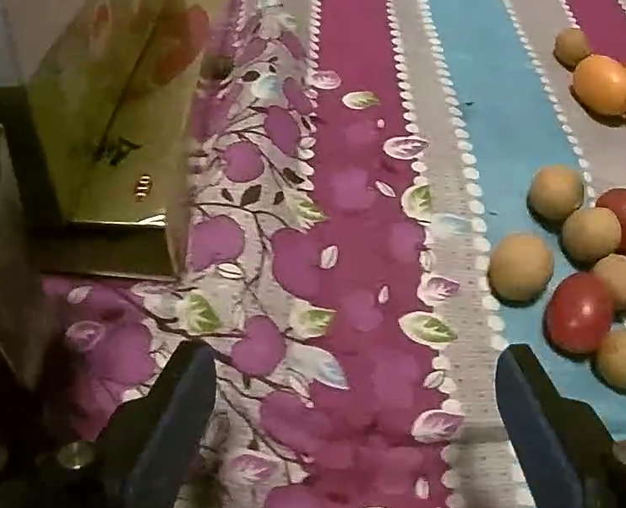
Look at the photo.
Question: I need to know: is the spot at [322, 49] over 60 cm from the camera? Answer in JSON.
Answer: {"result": false}

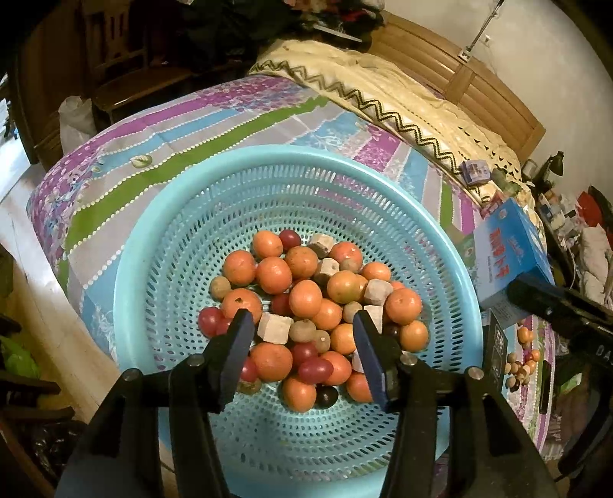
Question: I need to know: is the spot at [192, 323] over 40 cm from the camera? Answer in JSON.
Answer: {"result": false}

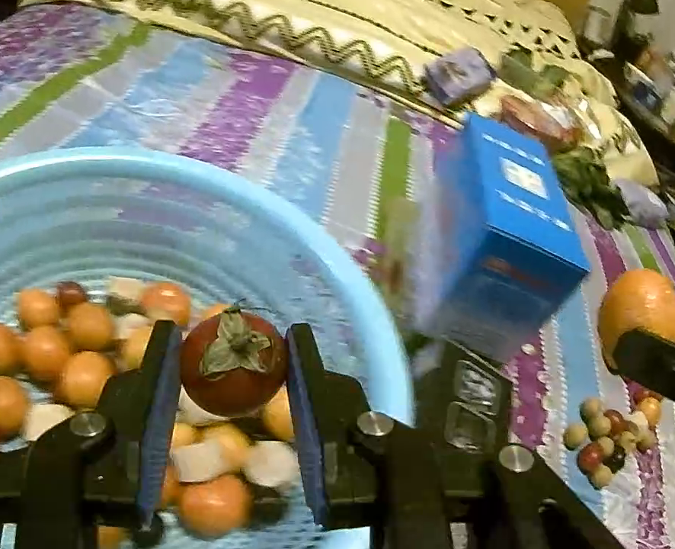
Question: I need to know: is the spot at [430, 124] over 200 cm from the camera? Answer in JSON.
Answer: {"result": false}

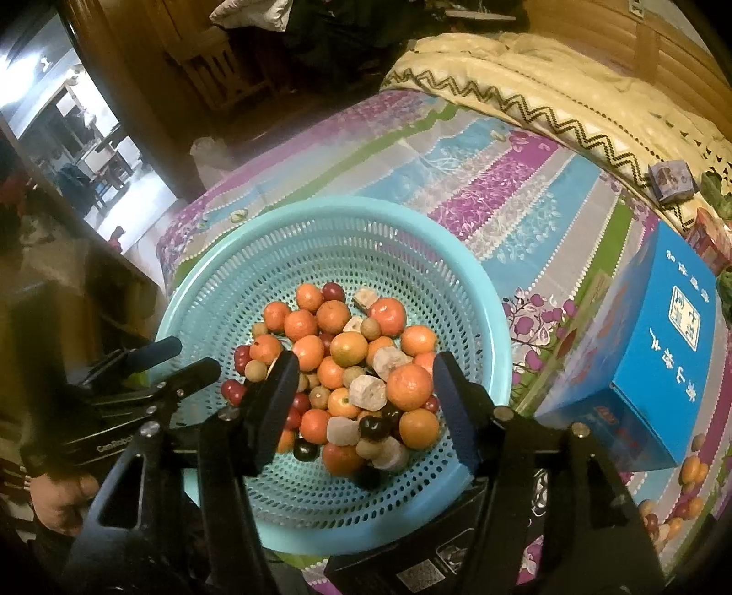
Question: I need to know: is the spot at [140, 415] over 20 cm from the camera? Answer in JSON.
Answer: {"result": false}

